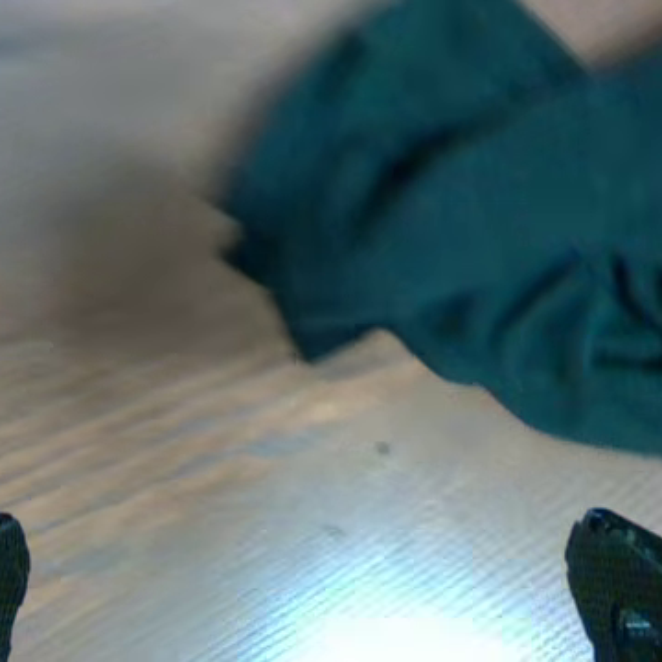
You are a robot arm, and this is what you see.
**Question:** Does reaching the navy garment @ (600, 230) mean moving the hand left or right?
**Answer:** right

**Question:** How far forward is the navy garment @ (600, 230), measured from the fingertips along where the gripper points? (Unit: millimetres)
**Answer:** 180

